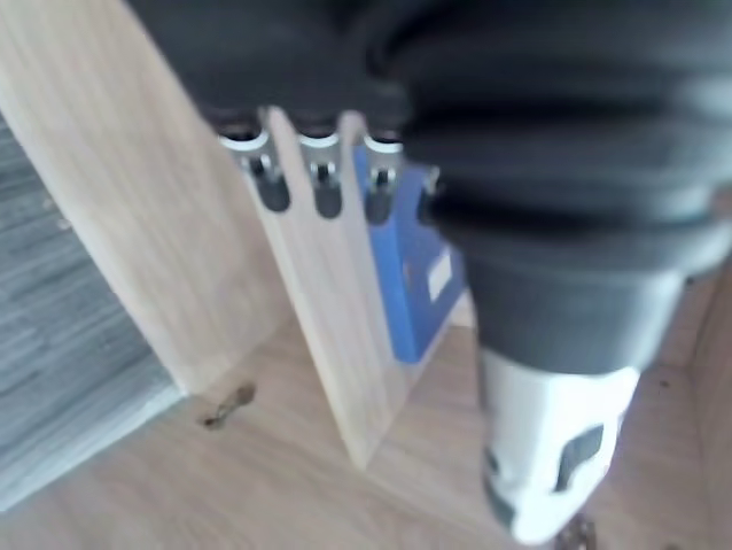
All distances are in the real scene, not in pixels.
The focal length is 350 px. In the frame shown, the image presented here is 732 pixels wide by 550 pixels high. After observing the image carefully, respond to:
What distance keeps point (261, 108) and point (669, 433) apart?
0.63 metres

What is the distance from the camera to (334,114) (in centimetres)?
7.8

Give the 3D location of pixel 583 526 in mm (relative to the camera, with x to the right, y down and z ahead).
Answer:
(250, 289, 386)

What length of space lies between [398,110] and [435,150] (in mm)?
23

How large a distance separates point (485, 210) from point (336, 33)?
0.04 meters

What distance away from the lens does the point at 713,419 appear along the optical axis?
42.0 centimetres

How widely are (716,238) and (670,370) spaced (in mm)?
670

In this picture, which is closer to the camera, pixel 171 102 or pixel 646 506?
pixel 646 506

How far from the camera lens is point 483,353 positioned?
6.2 centimetres

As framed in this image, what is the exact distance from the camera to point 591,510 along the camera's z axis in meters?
0.40

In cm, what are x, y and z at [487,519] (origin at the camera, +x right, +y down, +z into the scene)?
(14.5, 29.3, 40.7)

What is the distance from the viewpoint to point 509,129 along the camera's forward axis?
0.134ft

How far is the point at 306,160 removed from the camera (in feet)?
0.47

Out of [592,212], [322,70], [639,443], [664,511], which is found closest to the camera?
[592,212]

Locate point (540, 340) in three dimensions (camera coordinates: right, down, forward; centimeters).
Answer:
(2.6, 1.0, 5.1)

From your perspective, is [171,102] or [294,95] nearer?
[294,95]

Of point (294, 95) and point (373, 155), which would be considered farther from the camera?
point (373, 155)

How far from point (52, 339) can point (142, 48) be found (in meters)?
0.47

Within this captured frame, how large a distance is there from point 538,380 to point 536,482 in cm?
2.2

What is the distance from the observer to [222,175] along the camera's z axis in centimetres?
66.9

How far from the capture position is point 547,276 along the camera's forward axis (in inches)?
1.81

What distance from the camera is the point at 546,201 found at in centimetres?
4.0

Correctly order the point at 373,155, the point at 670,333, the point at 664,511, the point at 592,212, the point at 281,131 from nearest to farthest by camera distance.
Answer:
the point at 592,212, the point at 373,155, the point at 281,131, the point at 664,511, the point at 670,333
